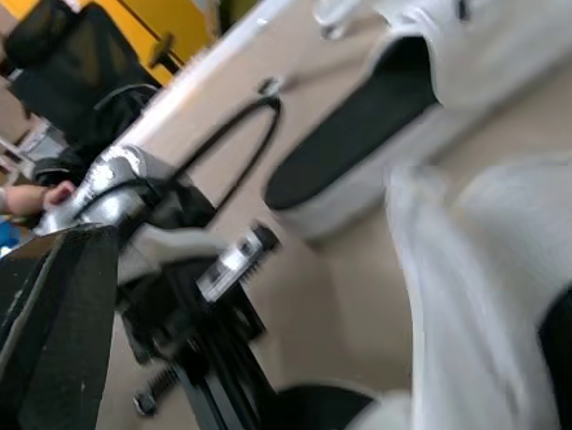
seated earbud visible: No.
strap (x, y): x=470, y=303
